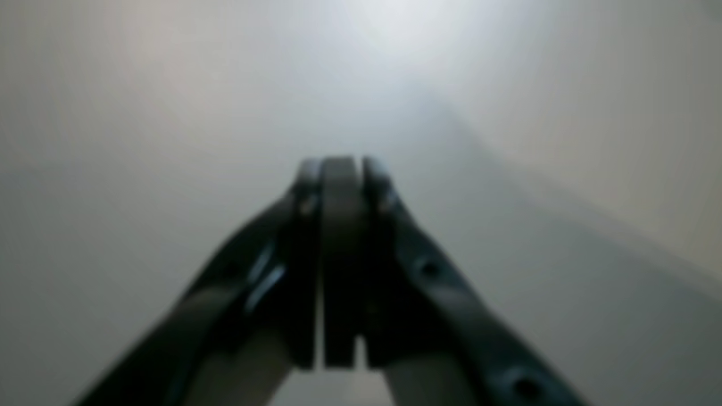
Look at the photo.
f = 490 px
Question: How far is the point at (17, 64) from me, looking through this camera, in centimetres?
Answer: Roughly 19.3 cm

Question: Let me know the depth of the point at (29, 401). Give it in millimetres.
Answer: Roughly 155 mm

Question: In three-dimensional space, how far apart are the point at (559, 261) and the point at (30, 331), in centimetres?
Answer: Roughly 21.4 cm

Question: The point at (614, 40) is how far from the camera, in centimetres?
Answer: Roughly 27.5 cm

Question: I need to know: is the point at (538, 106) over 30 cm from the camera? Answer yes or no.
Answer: No

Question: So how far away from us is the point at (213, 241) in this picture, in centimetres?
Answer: Roughly 18.8 cm

